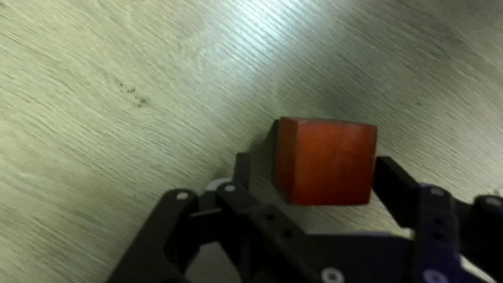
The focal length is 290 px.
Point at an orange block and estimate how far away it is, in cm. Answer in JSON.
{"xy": [325, 147], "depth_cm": 15.9}
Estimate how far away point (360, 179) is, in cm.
16.2
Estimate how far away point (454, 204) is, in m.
0.115
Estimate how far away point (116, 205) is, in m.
0.212
